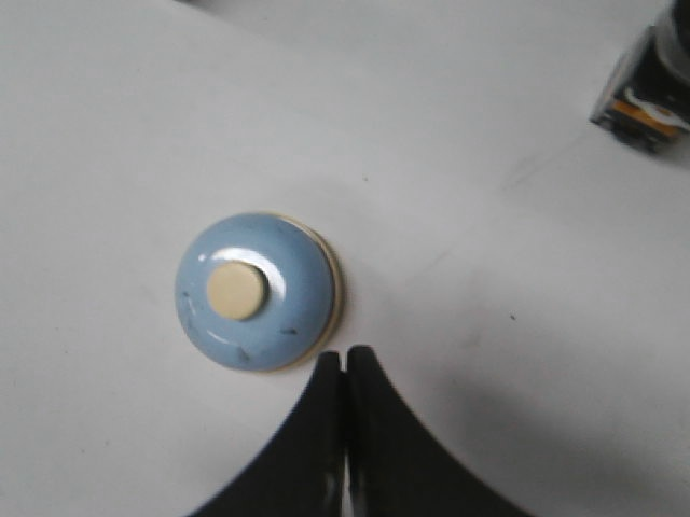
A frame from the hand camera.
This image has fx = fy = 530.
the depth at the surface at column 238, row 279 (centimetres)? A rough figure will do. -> From the viewpoint of this photo, the surface at column 238, row 279 is 18 cm away.
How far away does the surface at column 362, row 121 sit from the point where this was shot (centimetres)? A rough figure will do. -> The surface at column 362, row 121 is at a depth of 23 cm.
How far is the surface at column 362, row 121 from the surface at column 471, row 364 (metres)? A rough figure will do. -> From the surface at column 362, row 121 to the surface at column 471, row 364 it is 0.11 m.
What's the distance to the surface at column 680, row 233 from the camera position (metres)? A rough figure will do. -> The distance from the camera to the surface at column 680, row 233 is 0.22 m.
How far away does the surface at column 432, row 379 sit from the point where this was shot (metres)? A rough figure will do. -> The surface at column 432, row 379 lies at roughly 0.21 m from the camera.
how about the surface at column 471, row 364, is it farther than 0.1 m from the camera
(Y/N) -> Y
